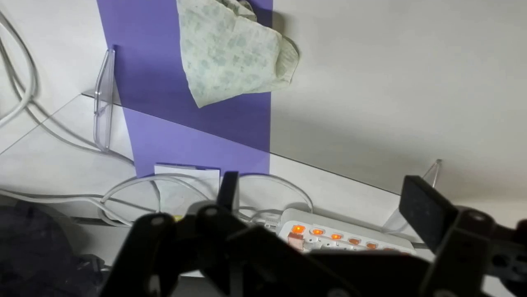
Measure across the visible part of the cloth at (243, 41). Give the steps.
True span ≈ 14.9 cm
Edges: (181, 55), (279, 33)
Span in the image = √((279 − 181)² + (55 − 33)²) = 100 px
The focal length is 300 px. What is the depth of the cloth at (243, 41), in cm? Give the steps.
Distance = focal length × true span / span in the image = 300 × 14.9 / 100 = 44.7 cm
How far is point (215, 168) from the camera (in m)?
0.59
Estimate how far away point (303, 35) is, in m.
0.47
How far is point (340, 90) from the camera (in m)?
0.51
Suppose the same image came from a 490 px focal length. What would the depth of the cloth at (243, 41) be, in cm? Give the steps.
Distance = focal length × true span / span in the image = 490 × 14.9 / 100 = 73.0 cm
